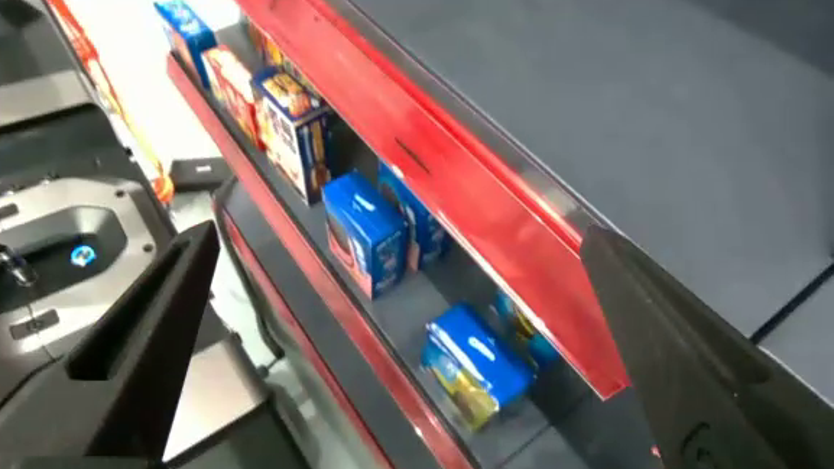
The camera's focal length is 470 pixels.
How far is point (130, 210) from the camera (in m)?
0.353
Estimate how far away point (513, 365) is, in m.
0.429
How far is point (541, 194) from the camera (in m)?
0.180
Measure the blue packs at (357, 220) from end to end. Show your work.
Real size: about 14.5 cm
Edges: (328, 182), (400, 278)
Apparent size = sqrt((400 - 328)^2 + (278 - 182)^2) = 120 px
